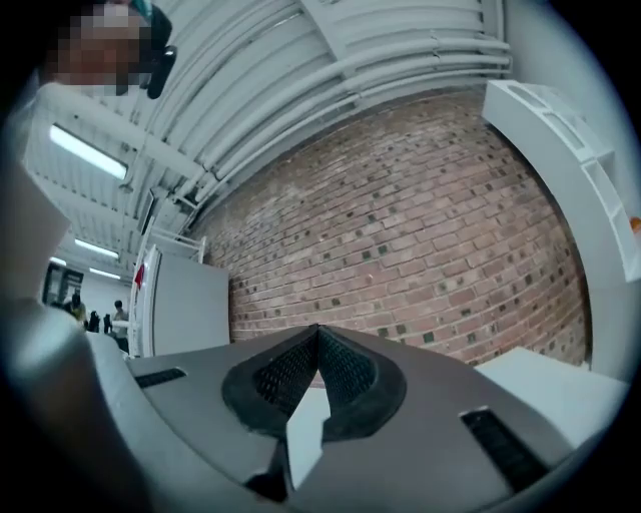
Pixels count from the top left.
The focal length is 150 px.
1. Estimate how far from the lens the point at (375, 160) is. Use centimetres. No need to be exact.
82
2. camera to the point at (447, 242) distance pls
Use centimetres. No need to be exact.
55
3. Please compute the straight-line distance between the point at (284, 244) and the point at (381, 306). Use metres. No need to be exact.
0.66
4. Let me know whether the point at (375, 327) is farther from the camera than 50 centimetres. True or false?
true
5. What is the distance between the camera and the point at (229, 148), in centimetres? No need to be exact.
111
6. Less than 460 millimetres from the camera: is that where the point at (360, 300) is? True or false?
false
